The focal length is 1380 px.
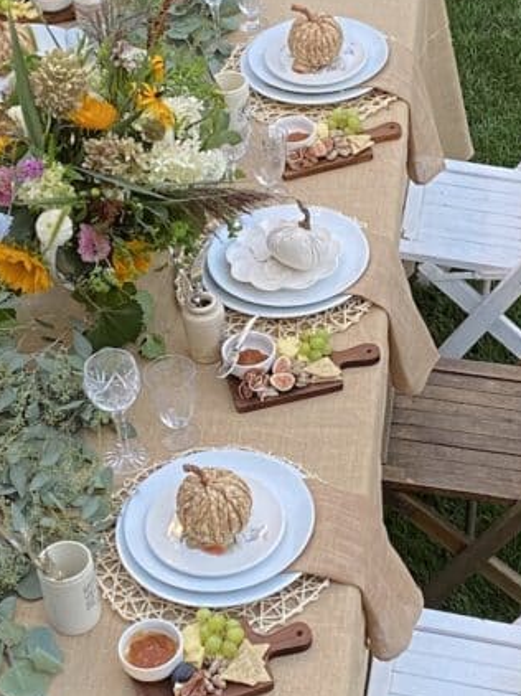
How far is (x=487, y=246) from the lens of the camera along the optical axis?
3285 mm

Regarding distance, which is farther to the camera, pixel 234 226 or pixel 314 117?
pixel 314 117

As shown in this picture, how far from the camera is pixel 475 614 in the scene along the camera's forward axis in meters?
3.06

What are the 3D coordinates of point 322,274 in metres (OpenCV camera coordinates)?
(0.11, -0.13, 2.49)

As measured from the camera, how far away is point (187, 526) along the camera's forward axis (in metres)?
2.05

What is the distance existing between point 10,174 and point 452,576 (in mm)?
1295

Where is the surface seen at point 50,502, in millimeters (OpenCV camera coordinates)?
(-322, 236, 2140)

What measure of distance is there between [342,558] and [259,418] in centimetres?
33

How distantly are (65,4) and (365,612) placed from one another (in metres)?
1.73

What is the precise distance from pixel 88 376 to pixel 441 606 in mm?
1221

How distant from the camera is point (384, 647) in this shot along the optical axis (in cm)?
211

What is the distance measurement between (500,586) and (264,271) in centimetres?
91

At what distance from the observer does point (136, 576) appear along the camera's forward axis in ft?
6.72

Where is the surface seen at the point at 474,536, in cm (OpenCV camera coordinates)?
(47, 41, 302)

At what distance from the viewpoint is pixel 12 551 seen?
208cm

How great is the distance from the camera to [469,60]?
461cm

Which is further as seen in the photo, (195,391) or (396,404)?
(396,404)

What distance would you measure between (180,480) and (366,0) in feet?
4.98

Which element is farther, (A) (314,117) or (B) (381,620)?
(A) (314,117)

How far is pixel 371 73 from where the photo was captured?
2.96 meters

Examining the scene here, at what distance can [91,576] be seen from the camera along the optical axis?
197 centimetres
